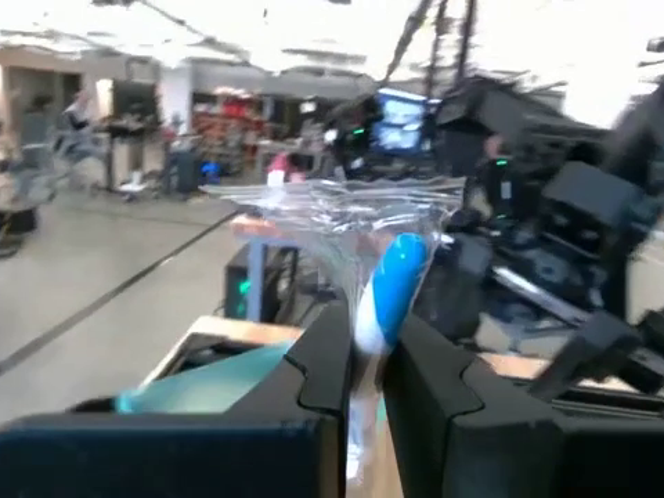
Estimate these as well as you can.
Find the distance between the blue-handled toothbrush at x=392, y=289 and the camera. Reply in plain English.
The z-distance from the camera to the blue-handled toothbrush at x=392, y=289 is 77 millimetres.

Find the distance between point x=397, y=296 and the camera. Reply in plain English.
The z-distance from the camera to point x=397, y=296 is 78 millimetres.

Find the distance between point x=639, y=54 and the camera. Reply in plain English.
The z-distance from the camera to point x=639, y=54 is 4252 millimetres.

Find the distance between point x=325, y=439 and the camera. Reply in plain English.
The z-distance from the camera to point x=325, y=439 is 48 millimetres.

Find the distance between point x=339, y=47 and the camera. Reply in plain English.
The z-distance from the camera to point x=339, y=47 is 5086 millimetres.

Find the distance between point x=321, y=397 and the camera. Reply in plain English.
The z-distance from the camera to point x=321, y=397 is 63 millimetres.

